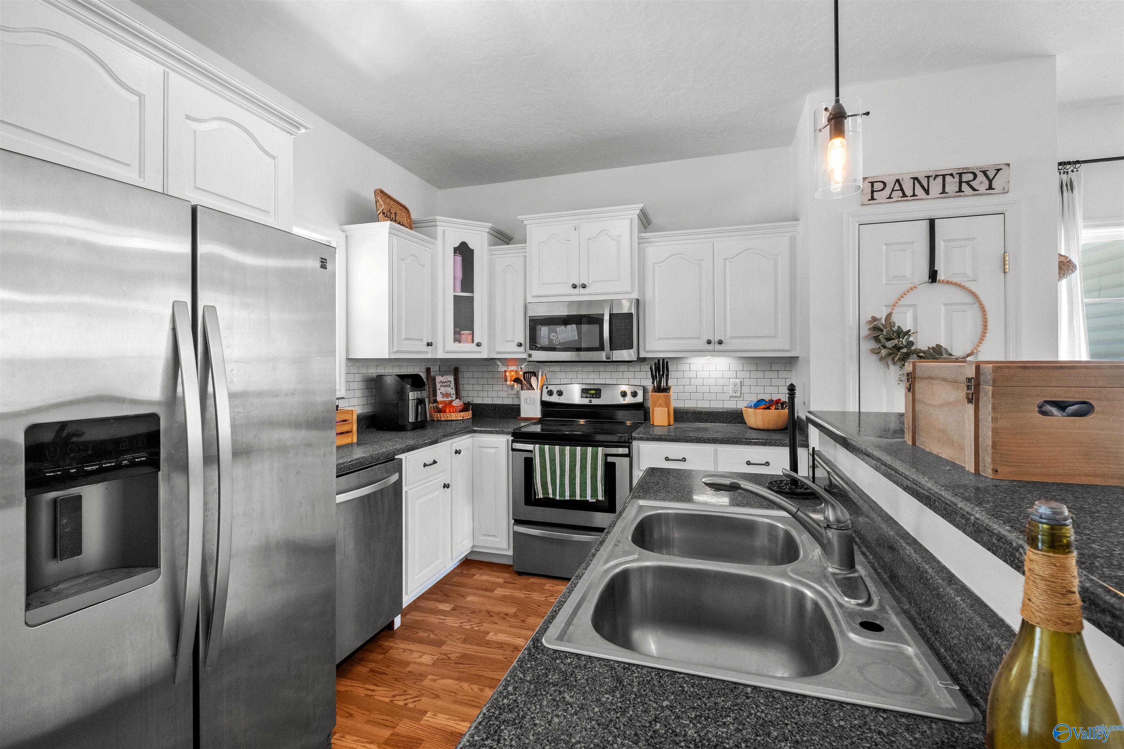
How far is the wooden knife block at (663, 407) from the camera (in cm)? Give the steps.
Opposite edges: (661, 392), (662, 425)
Physical span ≈ 22.9 cm
Span in the image = √((662 − 661)² + (425 − 392)²) = 33 px
Focal length ≈ 470 px
Depth = focal length × physical span / span in the image = 470 × 22.9 / 33 = 326.2 cm
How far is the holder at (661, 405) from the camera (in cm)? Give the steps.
Opposite edges: (661, 392), (662, 425)
Physical span ≈ 23.0 cm
Span in the image = √((662 − 661)² + (425 − 392)²) = 33 px
Depth = focal length × physical span / span in the image = 470 × 23.0 / 33 = 327.6 cm
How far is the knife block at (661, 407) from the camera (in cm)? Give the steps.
Opposite edges: (660, 392), (662, 425)
Physical span ≈ 22.8 cm
Span in the image = √((662 − 660)² + (425 − 392)²) = 33 px
Depth = focal length × physical span / span in the image = 470 × 22.8 / 33 = 324.7 cm
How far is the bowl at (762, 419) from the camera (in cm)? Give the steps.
Opposite edges: (743, 417), (788, 419)
Physical span ≈ 28.3 cm
Span in the image = √((788 − 743)² + (419 − 417)²) = 45 px
Depth = focal length × physical span / span in the image = 470 × 28.3 / 45 = 295.6 cm
